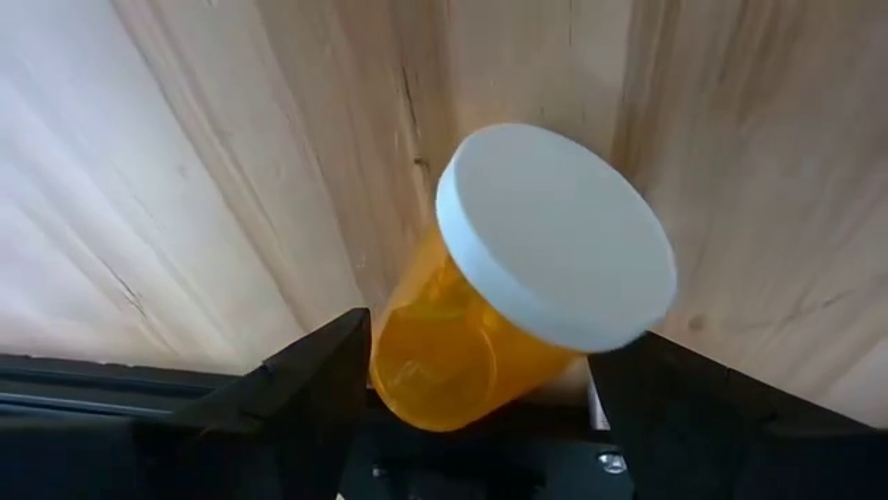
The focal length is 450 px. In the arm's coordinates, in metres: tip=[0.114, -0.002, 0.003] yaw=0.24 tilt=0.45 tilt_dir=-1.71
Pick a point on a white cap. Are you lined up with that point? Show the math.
White cap: pixel (555, 229)
Spot straight below the gripper: (488, 331)
Offset right in the picture ≈ 0.010 m
Offset up in the picture ≈ 0.039 m
Picture right, in the arm's axes = (cos(yaw), sin(yaw)) = (cos(0.24), sin(0.24)) = (0.971, 0.238)
Picture up, in the arm's axes = (-sin(yaw), cos(yaw)) = (-0.238, 0.971)
Move = offset right * picture right + offset up * picture up = 0.010 * (0.971, 0.238) + 0.039 * (-0.238, 0.971) = (0.000, 0.040) m
Target = tip + move = (0.114, -0.002) + (0.000, 0.040) = (0.114, 0.038) m
Distance to move = sqrt(0.000^2 + 0.040^2) = 0.040 m
Lined up (within 0.02 m)? 0.040 >= 0.02, so no
